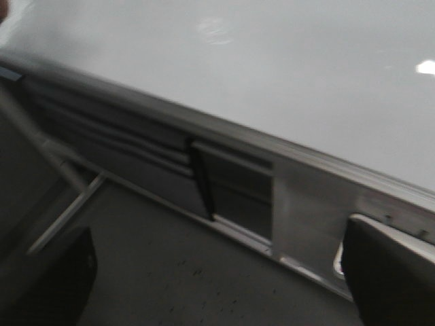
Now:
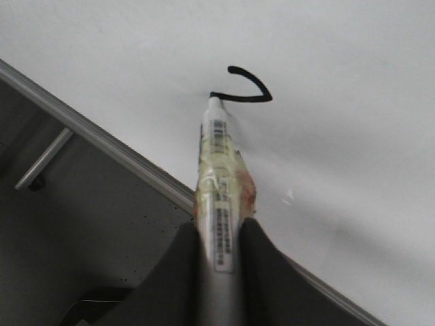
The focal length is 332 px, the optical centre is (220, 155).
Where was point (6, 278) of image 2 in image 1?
out of view
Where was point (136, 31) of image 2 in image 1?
[173, 19]
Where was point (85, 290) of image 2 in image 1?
out of view
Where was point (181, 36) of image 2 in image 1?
[195, 14]
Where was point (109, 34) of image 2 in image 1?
[160, 26]
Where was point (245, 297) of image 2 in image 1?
on the gripper
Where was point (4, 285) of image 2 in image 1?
out of view
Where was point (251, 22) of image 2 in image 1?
out of view
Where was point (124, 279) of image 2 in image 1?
out of view
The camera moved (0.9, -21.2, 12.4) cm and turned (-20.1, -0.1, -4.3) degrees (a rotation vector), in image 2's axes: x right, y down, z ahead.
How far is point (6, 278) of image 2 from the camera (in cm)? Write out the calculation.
Match in image 1: out of view, so can't triangulate
Depth ≈ 108.2 cm
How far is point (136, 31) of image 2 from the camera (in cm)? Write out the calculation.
Match in image 1: (173, 19)
Lens distortion: small
Corrected for the turn = (173, 19) rotated by (20.1, 0.1, 4.3) degrees = (180, -152)
Parallax in y = -152 - 31 = -183 px
Pixels from centre = -152 - 155 = -307 px
Depth = (focal length · move down - pixels from centre · move ahead) / parallax = (332 · (-21.2) - (-307) · 12.4) / (-183) = (-7038.4 - (-3806.8)) / (-183) = -3231.6 / (-183) = 17.7 cm
